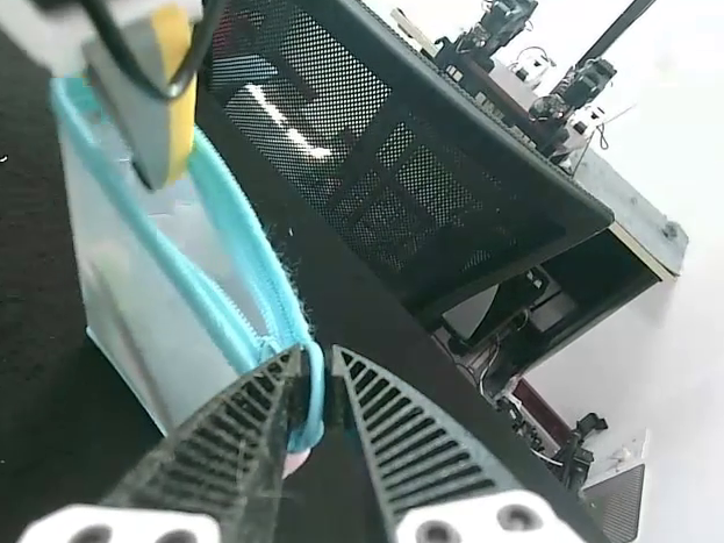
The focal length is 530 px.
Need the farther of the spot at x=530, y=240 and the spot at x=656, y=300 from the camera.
The farther one is the spot at x=656, y=300.

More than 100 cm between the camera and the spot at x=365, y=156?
No

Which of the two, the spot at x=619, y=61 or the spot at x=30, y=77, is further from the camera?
The spot at x=619, y=61 is the more distant one.

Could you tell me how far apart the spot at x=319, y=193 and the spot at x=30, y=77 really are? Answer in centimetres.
28.2 cm or so.

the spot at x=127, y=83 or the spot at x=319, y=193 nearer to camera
Pretty sure it's the spot at x=127, y=83.

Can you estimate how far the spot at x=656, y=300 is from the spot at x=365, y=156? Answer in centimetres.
My estimate is 124.1 cm.

